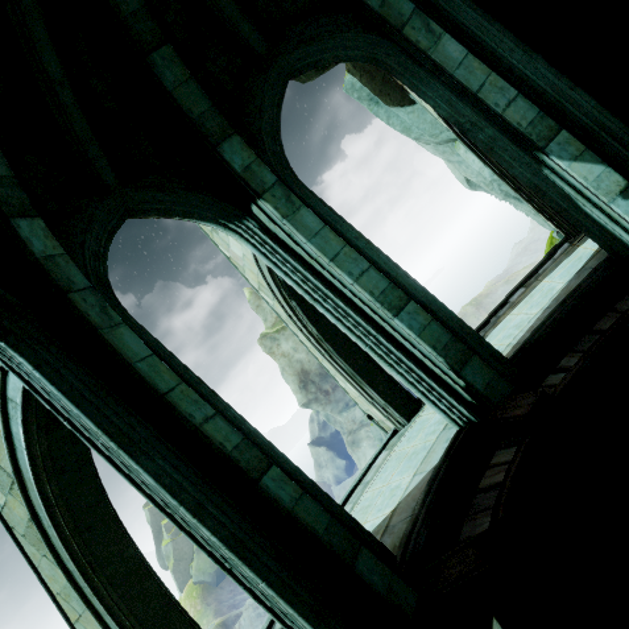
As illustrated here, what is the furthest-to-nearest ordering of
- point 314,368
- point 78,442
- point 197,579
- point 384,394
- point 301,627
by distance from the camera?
1. point 197,579
2. point 314,368
3. point 384,394
4. point 78,442
5. point 301,627

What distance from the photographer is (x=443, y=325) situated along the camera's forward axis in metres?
6.24

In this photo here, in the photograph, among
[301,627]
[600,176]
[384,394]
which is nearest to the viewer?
[301,627]

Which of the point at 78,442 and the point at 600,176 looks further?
the point at 600,176

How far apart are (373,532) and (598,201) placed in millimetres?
5799

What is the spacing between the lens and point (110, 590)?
16.7ft

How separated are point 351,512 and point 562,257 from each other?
6.80 m

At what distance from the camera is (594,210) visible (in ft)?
19.8

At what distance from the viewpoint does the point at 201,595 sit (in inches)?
2271

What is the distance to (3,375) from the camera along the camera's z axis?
4.38m

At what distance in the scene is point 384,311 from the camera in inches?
240

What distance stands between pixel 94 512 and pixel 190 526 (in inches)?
83.6

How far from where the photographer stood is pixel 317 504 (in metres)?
4.14

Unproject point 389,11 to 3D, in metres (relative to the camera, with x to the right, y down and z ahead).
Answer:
(1.07, -4.19, 6.14)

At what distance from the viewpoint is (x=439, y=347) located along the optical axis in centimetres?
596

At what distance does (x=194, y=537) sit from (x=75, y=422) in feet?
5.29

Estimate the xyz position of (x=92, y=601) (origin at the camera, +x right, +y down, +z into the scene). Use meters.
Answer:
(-2.72, 3.58, 5.10)

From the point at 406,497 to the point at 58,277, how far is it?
522 centimetres

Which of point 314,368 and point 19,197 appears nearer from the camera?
point 19,197

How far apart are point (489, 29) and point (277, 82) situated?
314 centimetres

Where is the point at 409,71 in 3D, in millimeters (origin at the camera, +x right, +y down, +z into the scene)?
(1460, -3626, 6572)

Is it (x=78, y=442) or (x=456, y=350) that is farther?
(x=456, y=350)

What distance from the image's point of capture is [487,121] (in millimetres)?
6272
